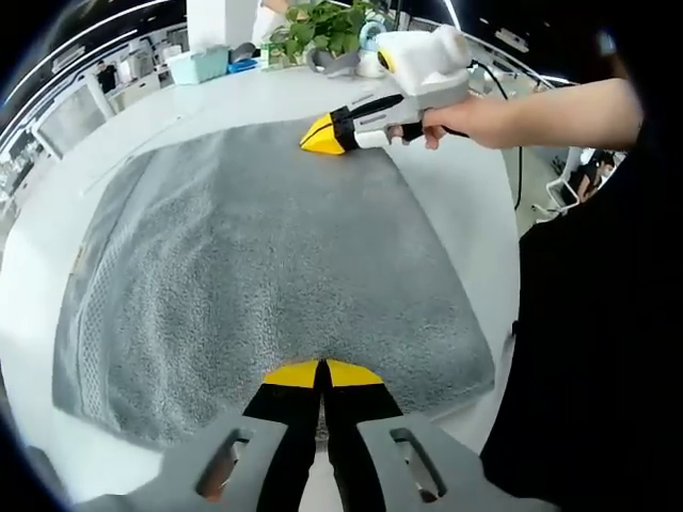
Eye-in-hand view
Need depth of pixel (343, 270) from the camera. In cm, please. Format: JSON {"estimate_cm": 14.8}
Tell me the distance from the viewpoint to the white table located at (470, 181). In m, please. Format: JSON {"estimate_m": 0.245}
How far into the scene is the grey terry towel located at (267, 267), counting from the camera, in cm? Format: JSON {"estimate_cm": 14.6}
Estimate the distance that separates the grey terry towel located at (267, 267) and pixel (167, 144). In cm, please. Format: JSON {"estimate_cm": 29.1}
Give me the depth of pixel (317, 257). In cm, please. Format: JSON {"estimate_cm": 15.3}
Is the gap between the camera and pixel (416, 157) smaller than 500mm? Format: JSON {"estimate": true}
